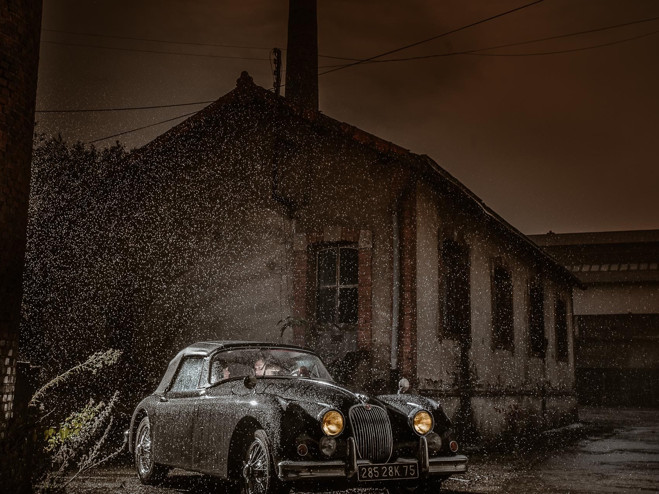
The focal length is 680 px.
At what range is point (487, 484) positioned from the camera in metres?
7.85

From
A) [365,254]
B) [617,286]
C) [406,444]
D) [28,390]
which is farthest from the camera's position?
[617,286]

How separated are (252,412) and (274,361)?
1364mm

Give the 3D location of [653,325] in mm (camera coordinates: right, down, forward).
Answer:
(16456, 3977, 33943)

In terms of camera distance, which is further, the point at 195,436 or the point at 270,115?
the point at 270,115

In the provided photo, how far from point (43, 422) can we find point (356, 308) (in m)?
5.45

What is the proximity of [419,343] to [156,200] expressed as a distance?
6.29 meters

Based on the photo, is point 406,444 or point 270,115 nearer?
point 406,444

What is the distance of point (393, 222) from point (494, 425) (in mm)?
5029

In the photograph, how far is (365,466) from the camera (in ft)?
18.5

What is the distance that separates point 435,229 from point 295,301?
2896 mm

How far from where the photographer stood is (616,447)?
12.6 m

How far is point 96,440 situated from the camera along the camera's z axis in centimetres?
1096

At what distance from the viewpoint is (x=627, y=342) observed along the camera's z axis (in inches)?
1311

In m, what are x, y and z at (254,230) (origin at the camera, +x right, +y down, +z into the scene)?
(-1.42, -0.30, 12.86)

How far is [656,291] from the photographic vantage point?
35.3 m

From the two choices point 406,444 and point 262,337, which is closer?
point 406,444

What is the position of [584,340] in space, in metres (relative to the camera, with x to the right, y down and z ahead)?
(13.15, 4.84, 34.50)

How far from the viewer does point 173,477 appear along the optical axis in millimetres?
8676

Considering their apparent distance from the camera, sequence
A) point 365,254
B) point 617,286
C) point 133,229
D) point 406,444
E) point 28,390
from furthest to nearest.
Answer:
point 617,286 > point 133,229 > point 365,254 > point 28,390 > point 406,444

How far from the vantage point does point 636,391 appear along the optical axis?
106 feet

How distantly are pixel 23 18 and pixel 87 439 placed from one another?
6.59m

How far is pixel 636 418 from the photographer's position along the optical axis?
2216 cm
